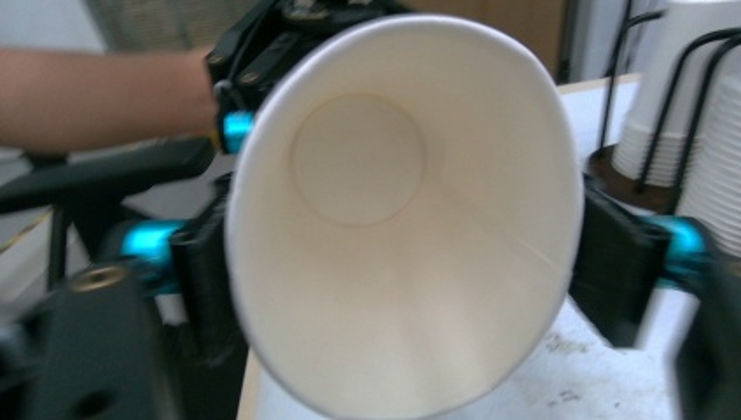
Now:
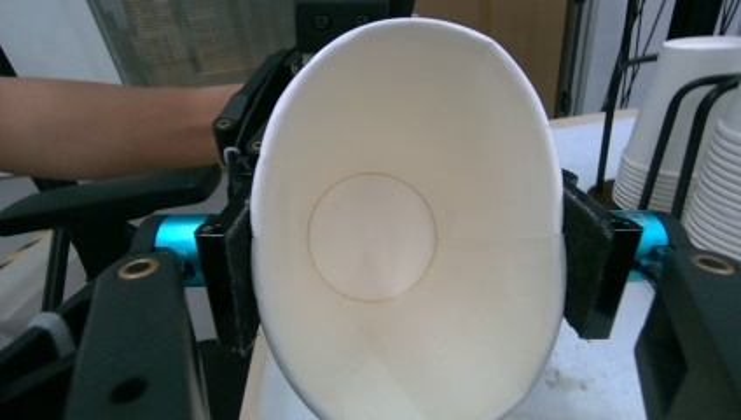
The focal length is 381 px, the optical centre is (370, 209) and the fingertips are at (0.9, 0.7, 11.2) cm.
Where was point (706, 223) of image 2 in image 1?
[708, 184]
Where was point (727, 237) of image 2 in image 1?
[729, 197]
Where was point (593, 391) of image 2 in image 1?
[593, 353]
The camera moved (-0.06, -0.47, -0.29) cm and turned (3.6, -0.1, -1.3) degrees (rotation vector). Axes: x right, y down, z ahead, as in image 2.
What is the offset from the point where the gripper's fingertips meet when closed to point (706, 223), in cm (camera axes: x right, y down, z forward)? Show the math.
Match in image 1: (708, 184)
Lens distortion: small
With the camera's turn undone = (708, 184) rotated by (-3.6, 0.1, 1.3) degrees = (709, 216)
Disparity in y = 216 - 223 = -7 px, too small to triangulate
Depth by eye ≈ 23.2 cm
Right of the camera ≈ 20.7 cm
Down from the camera ≈ 0.8 cm
Offset = (right, down, depth) - fingertips = (20.7, 0.8, 23.2) - (0.9, 0.7, 11.2) = (19.8, 0.1, 12.0) cm
Between the fingers? no
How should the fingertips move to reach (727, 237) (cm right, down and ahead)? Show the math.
Match in image 1: (729, 197)
Lens distortion: small
With the camera's turn undone = (729, 197) rotated by (-3.6, 0.1, 1.3) degrees = (730, 229)
Disparity in y = 229 - 237 = -8 px, too small to triangulate
Depth by eye ≈ 22.0 cm
Right of the camera ≈ 20.8 cm
Down from the camera ≈ 1.6 cm
Offset = (right, down, depth) - fingertips = (20.8, 1.6, 22.0) - (0.9, 0.7, 11.2) = (19.9, 0.9, 10.8) cm
Between the fingers? no
